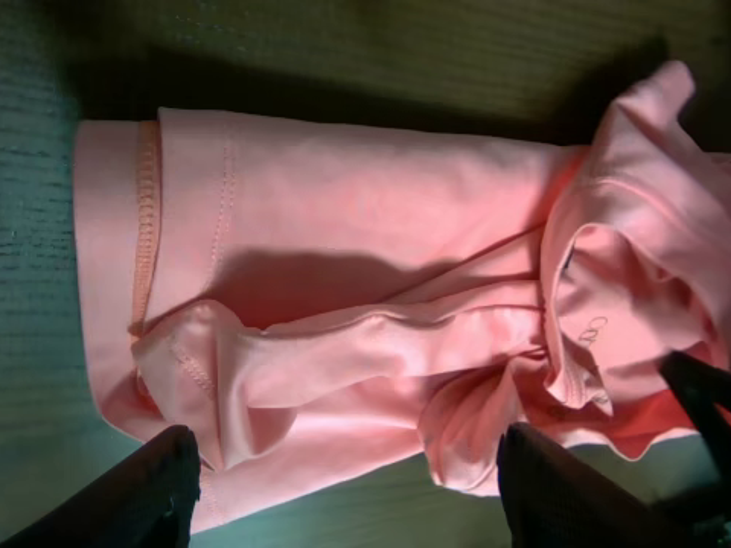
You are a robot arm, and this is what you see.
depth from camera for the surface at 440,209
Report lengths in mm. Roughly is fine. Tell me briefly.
About 168 millimeters from the camera.

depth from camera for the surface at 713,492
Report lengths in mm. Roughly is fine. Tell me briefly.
About 482 millimeters from the camera.

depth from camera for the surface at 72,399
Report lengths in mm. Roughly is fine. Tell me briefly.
About 174 millimeters from the camera.

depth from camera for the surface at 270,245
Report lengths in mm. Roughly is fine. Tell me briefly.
About 149 millimeters from the camera.

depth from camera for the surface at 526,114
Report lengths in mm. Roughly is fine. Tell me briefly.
About 188 millimeters from the camera.

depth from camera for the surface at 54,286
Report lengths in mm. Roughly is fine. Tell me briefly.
About 152 millimeters from the camera.

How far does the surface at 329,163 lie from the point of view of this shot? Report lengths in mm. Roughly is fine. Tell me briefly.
Maybe 142 millimeters.

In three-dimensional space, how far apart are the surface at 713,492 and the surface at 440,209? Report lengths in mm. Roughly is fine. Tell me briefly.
499 millimeters or so.

